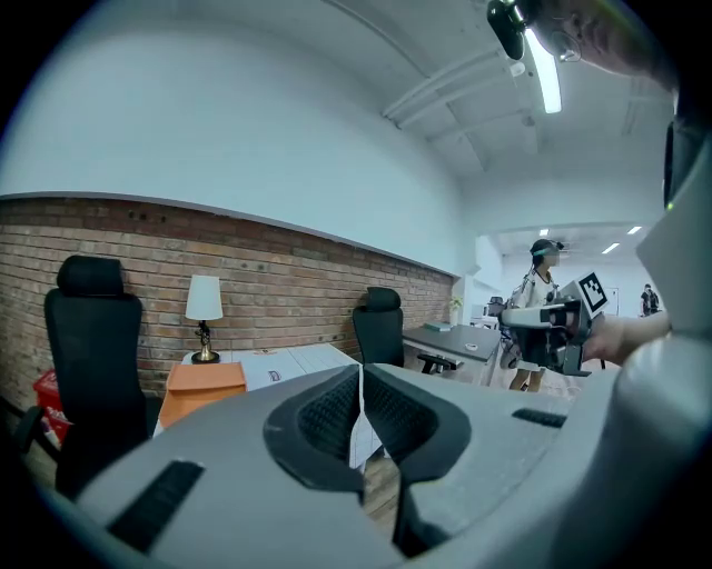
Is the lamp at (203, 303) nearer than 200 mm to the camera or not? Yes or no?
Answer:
No
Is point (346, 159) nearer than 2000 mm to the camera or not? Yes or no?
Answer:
Yes
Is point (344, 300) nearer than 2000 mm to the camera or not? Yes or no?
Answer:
Yes
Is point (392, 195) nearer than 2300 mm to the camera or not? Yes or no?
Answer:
Yes
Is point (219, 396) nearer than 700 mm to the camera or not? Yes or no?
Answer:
Yes
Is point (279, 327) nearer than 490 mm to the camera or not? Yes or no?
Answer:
No
